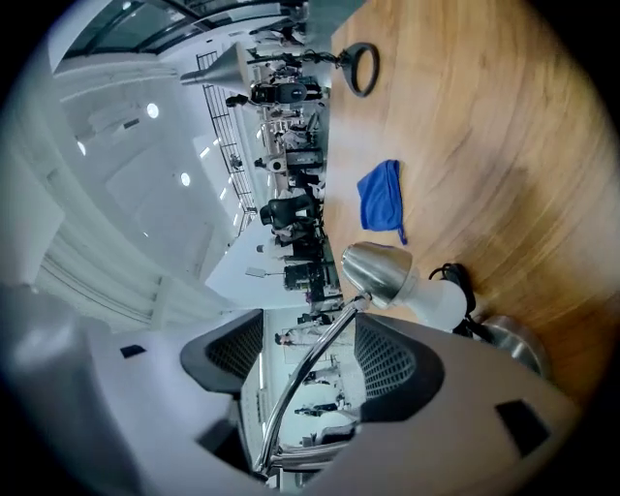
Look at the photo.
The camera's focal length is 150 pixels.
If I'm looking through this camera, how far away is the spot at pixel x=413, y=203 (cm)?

I'd say 21.0 cm.

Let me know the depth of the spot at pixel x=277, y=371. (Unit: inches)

Its depth is about 134.0 in.

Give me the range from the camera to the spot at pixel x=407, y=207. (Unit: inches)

It's about 8.8 in away.

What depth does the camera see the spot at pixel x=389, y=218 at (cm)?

That's 26.3 cm.

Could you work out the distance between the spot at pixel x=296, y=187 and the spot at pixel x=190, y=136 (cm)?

Around 496.1 cm.

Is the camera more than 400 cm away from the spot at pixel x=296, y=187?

No

